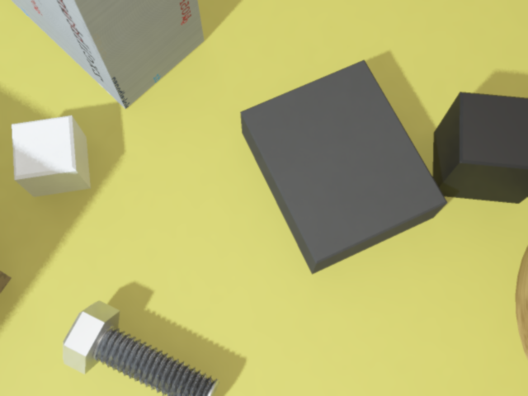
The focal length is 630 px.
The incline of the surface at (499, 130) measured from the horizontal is 0°.
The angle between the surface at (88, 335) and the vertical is 90°.
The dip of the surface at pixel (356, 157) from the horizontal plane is 0°.
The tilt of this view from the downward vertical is 18°.
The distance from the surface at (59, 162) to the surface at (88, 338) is 77 millimeters.
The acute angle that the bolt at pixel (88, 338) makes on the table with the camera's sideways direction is 26°.
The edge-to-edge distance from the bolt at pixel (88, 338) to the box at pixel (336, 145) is 61 millimeters.
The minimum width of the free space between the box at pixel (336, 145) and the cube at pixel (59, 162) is 74 millimeters.
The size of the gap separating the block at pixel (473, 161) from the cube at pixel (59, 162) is 159 millimeters.
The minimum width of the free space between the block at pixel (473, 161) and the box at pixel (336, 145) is 5 millimeters.
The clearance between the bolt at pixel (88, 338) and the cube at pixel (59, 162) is 55 millimeters.
